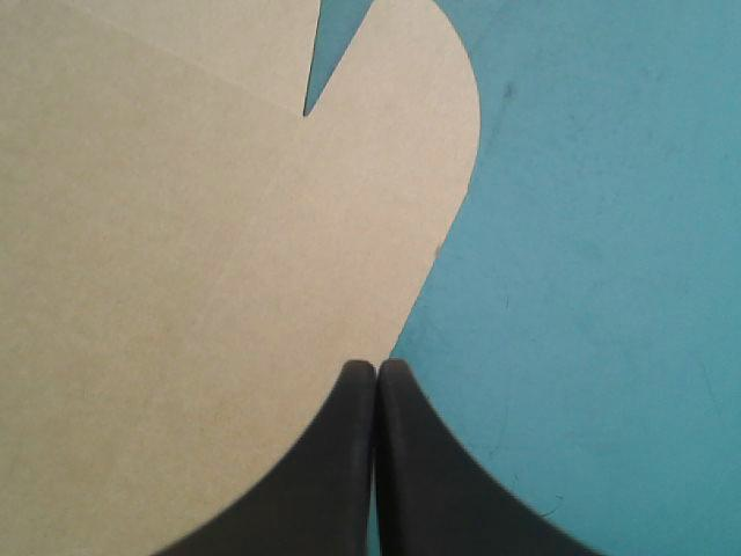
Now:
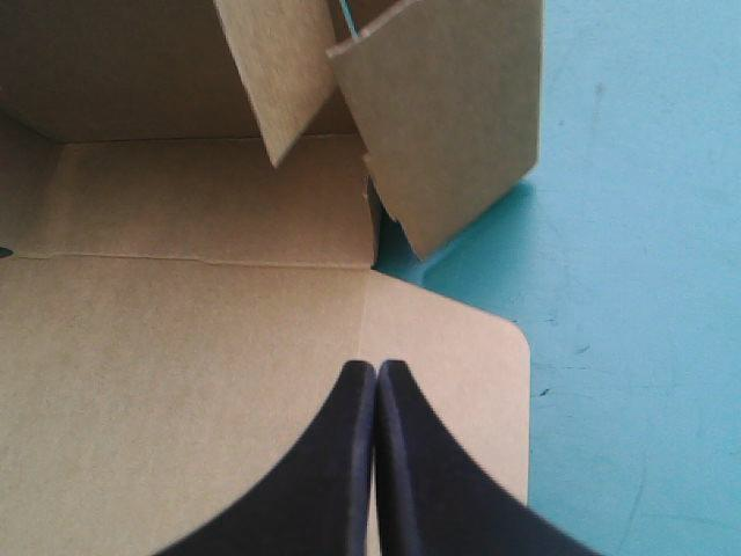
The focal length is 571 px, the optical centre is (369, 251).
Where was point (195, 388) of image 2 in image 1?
out of view
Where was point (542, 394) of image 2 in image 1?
hidden
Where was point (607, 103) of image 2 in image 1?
[506, 116]
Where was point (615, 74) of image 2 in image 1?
[523, 78]
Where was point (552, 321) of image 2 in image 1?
hidden
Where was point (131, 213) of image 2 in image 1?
out of view
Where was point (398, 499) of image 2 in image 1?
on the gripper
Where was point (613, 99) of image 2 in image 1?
[513, 111]
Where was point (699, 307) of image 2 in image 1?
[541, 376]
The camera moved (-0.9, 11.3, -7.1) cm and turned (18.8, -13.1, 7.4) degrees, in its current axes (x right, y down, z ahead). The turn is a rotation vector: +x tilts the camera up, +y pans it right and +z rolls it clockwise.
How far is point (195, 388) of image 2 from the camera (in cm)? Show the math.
In image 1: out of view, so can't triangulate
Depth ≈ 35.5 cm
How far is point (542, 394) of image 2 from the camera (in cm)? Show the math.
In image 1: hidden, so can't triangulate
Depth ≈ 31.5 cm
